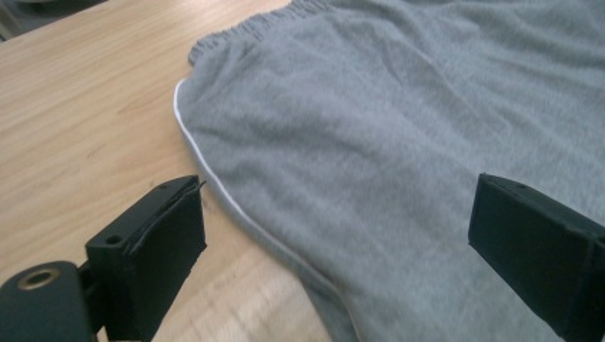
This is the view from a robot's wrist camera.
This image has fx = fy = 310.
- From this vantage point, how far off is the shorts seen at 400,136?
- 0.181 m
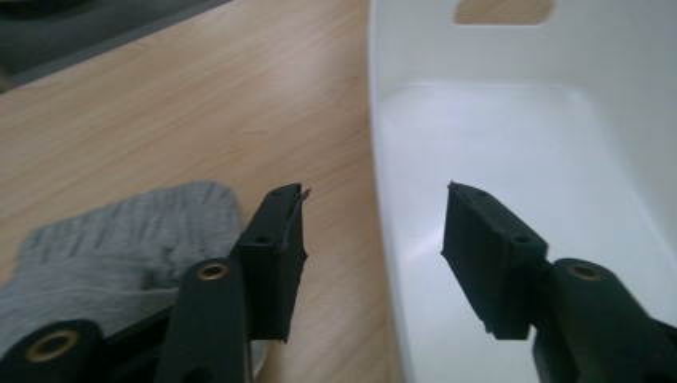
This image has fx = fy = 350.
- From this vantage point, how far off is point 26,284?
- 0.129 m
